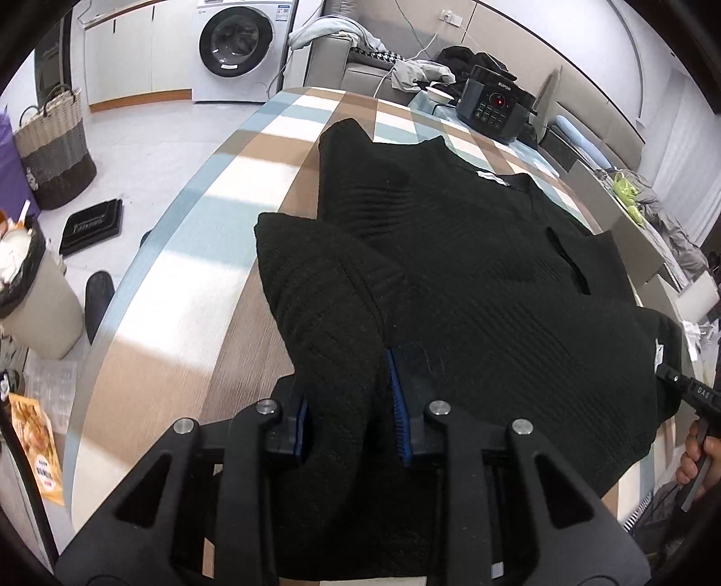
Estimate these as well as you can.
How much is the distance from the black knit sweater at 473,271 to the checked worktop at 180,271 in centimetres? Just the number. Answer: 21.4
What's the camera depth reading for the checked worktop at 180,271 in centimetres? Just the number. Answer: 16.8
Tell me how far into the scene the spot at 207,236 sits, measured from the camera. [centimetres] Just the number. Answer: 19.1
